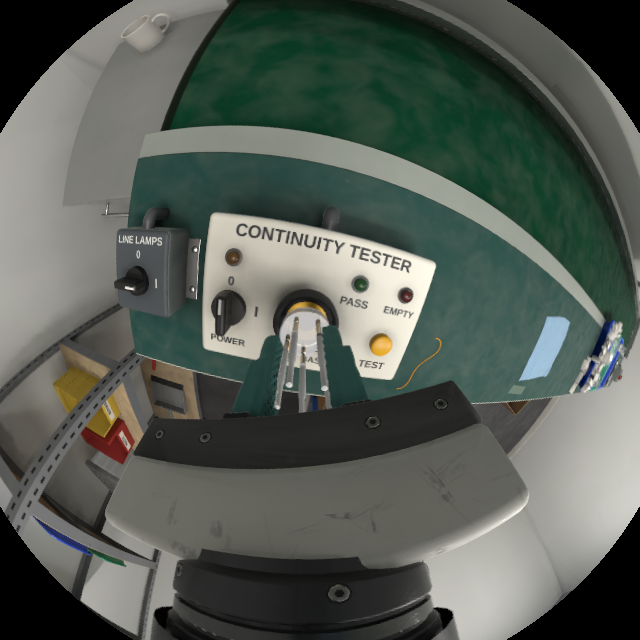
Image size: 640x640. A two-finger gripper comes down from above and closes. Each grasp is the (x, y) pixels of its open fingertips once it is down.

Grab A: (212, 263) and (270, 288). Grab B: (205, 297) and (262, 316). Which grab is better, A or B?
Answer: B

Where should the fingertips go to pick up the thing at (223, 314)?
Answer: [[211, 306], [256, 313]]

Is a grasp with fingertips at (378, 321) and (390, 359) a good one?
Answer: Yes

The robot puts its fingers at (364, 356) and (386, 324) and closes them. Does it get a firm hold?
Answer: Yes

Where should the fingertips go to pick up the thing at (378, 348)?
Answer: [[360, 354], [399, 331]]

